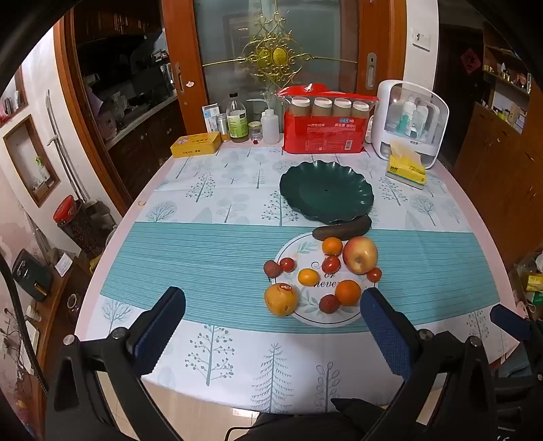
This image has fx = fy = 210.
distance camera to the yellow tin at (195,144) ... 68.1 cm.
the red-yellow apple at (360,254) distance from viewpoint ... 33.1 cm.
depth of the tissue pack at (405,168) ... 51.7 cm.
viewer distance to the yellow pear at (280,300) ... 30.0 cm.
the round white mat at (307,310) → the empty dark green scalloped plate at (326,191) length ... 31.2 cm.
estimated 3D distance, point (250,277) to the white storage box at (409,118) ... 74.3 cm.
